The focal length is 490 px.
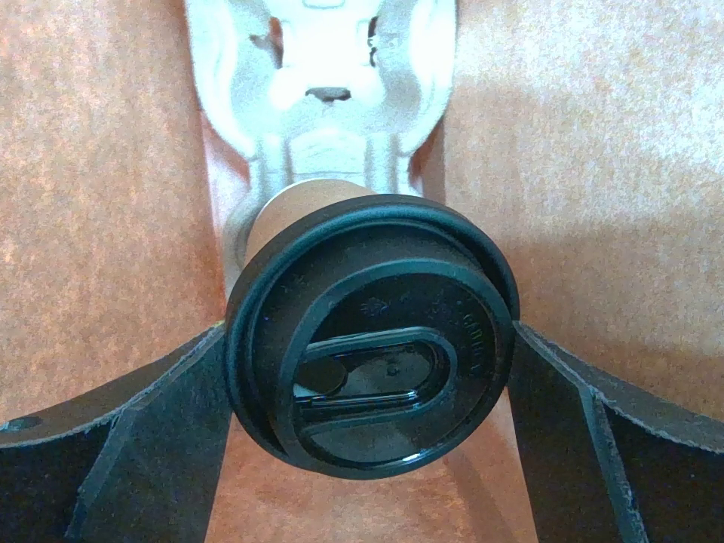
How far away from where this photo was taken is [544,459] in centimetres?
11.5

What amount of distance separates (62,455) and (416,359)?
0.264 feet

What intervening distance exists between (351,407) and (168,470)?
4.5 centimetres

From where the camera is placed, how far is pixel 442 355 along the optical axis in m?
0.126

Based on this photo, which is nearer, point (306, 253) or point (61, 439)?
point (61, 439)

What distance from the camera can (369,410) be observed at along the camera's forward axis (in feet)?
0.415

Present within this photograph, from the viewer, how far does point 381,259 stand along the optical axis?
0.364 ft

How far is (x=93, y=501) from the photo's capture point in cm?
7.2

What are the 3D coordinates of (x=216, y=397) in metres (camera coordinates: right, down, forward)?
(-0.037, 0.032, 0.125)

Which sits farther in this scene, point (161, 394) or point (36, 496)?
point (161, 394)

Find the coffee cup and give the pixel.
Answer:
(297, 210)

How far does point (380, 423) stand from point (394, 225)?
5.3 cm

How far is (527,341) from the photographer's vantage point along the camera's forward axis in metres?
0.129

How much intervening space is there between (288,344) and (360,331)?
0.017m

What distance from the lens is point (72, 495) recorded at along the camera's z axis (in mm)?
67

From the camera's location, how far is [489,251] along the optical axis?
0.129 meters

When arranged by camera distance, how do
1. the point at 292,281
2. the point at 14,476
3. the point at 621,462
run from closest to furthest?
the point at 14,476 < the point at 621,462 < the point at 292,281

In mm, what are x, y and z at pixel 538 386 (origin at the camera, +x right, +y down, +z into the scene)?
(44, 28, 119)
